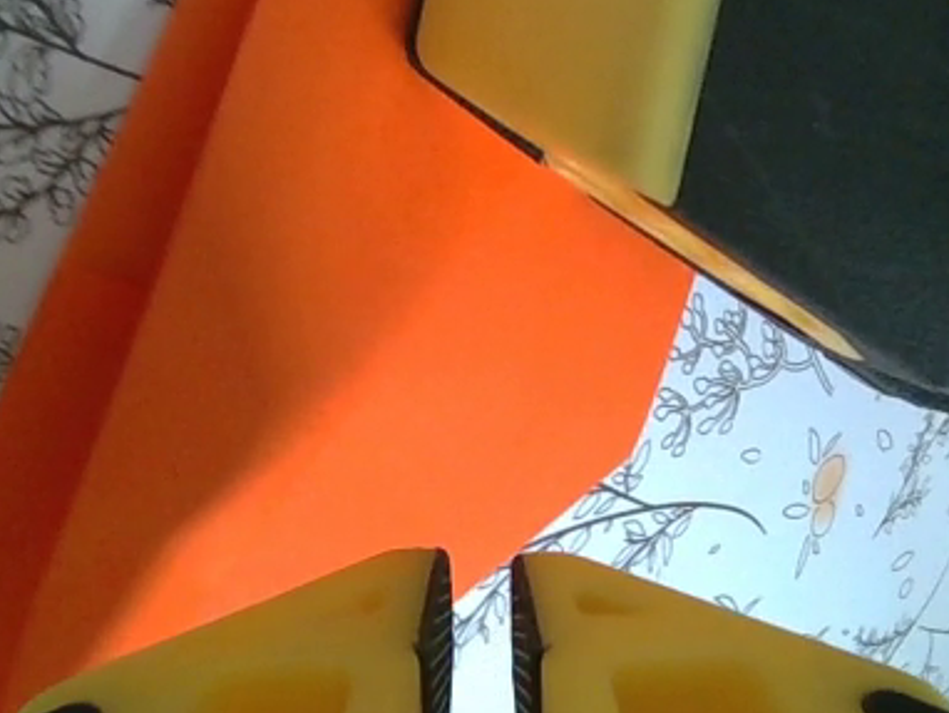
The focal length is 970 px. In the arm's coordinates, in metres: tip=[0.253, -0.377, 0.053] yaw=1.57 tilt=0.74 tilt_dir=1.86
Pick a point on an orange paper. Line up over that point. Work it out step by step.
Orange paper: pixel (336, 331)
Going straight down, the gripper lands at: (286, 463)
Offset right in the picture ≈ 0.008 m
Offset up in the picture ≈ 0.016 m
Picture right, in the arm's axes = (cos(yaw), sin(yaw)) = (cos(1.57), sin(1.57)) = (0.001, 1.000)
Picture up, in the arm's axes = (-sin(yaw), cos(yaw)) = (-1.000, 0.001)
Move = offset right · picture right + offset up · picture up = 0.008 · (0.001, 1.000) + 0.016 · (-1.000, 0.001) = (-0.016, 0.008) m
Goal = tip + move = (0.253, -0.377) + (-0.016, 0.008) = (0.237, -0.369) m
Distance to move = √((-0.016)² + 0.008²) = 0.018 m
Already lined up (within 0.02 m)? 0.018 < 0.02, so yes
